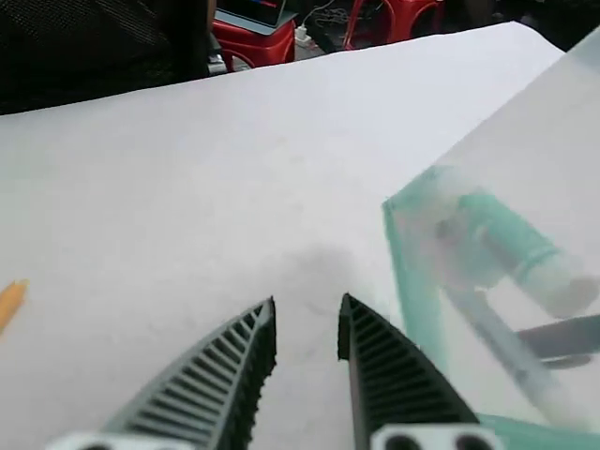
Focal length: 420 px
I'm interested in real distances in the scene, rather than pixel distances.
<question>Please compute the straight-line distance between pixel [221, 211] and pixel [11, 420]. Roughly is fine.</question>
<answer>0.17 metres</answer>
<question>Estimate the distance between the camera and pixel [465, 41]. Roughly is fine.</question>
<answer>0.53 metres</answer>
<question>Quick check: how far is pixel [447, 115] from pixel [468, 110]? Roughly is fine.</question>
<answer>0.03 metres</answer>
